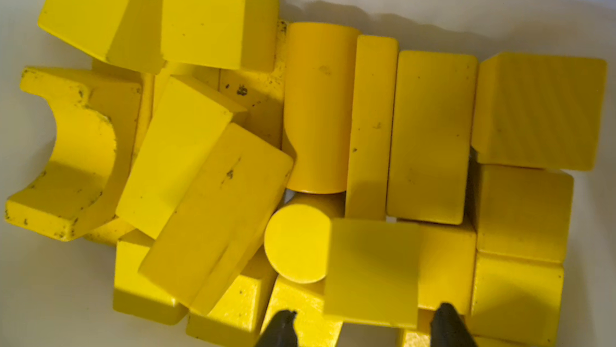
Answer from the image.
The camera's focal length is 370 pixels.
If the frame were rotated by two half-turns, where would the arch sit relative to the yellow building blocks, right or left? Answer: Left.
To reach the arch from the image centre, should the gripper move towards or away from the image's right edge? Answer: Away from.
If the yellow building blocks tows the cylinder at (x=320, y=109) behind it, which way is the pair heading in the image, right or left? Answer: Right.
